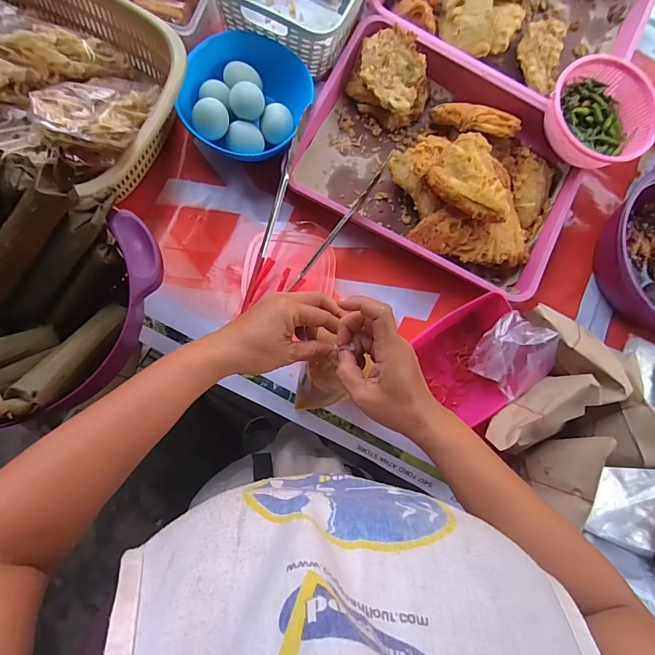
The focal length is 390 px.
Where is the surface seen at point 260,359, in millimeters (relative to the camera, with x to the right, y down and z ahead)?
(-57, 27, 332)

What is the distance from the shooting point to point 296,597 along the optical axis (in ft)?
0.534

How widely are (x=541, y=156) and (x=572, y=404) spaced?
363 millimetres

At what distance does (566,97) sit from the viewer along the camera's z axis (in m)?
0.518

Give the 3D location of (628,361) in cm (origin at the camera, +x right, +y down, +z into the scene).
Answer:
(35.3, 4.1, 46.3)

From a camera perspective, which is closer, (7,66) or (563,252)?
(7,66)

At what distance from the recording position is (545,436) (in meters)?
0.459

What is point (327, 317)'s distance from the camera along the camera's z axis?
0.358 m

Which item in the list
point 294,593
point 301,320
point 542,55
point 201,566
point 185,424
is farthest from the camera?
point 185,424

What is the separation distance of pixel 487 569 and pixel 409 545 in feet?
0.139

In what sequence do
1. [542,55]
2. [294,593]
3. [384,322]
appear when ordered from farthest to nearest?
[542,55]
[384,322]
[294,593]

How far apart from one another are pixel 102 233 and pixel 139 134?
5.06 inches

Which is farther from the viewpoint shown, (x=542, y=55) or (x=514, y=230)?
(x=542, y=55)

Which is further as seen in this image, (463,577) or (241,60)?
(241,60)

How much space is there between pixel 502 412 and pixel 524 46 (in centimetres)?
52.1

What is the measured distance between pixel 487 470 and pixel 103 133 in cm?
47.0

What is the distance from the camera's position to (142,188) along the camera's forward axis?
0.496m

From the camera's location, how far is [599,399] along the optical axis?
430 mm

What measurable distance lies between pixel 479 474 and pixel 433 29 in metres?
0.588

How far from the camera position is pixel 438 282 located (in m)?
0.538

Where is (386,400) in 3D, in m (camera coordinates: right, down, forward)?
(0.050, 0.061, 0.328)

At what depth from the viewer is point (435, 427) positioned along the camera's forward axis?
1.082ft

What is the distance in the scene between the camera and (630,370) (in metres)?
0.453
